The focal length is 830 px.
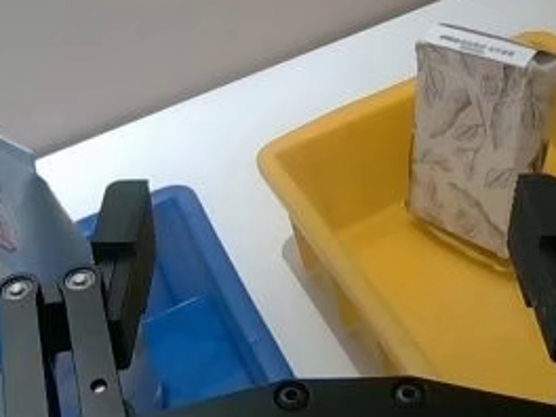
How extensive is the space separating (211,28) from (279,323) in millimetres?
249

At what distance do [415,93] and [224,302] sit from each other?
13.9 centimetres

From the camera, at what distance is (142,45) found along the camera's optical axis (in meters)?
0.574

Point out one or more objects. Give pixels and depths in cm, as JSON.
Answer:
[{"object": "blue bin", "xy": [232, 287], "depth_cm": 36.4}]

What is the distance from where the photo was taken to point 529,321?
0.401m

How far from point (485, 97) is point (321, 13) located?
28.0 centimetres

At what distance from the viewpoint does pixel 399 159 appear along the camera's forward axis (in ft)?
1.500

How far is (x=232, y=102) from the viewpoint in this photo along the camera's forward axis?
23.85 inches

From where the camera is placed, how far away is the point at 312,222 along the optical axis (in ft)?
1.249

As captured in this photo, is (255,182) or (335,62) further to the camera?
(335,62)

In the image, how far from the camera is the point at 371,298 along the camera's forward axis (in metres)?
0.337

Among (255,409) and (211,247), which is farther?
(211,247)

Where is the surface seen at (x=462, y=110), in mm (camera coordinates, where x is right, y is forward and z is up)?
(87, 387, 46)

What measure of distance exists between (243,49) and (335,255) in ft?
0.958

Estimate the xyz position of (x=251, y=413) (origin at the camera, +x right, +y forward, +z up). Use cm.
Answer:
(-0.4, 12.5, -2.9)

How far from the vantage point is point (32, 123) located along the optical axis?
56.9cm

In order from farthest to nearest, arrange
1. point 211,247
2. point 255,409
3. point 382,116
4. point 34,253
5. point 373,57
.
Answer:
1. point 373,57
2. point 382,116
3. point 211,247
4. point 34,253
5. point 255,409

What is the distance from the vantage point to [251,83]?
2.033ft
